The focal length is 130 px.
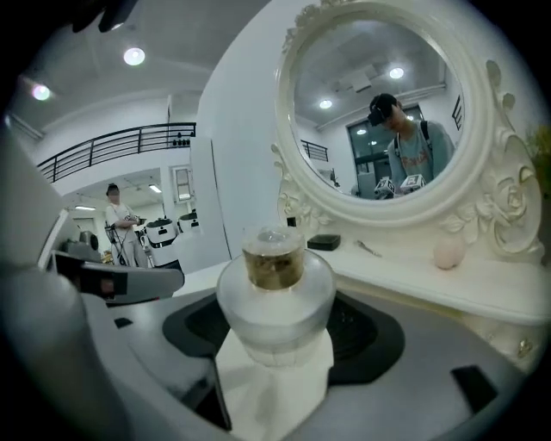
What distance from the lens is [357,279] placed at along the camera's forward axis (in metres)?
0.170

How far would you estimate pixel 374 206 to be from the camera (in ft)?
0.713

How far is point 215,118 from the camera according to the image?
1020mm

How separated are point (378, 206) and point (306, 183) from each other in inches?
7.40

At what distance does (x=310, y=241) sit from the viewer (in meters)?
0.293

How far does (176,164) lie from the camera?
239.5cm

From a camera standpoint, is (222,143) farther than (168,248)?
No

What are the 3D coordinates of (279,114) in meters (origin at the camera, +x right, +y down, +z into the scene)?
(0.004, -0.365, 0.360)

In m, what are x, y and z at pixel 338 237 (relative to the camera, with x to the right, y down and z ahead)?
(0.142, 0.033, 0.288)

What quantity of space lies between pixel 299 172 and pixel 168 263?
2.898 meters

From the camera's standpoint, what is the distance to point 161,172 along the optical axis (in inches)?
88.68

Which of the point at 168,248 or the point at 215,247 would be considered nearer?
the point at 215,247

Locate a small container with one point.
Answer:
[273, 288]

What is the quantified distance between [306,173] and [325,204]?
0.335ft

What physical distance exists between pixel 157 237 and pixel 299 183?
2.757 metres

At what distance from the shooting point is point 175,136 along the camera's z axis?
2.476 m

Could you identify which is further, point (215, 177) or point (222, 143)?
point (215, 177)

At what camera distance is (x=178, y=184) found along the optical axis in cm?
186.4
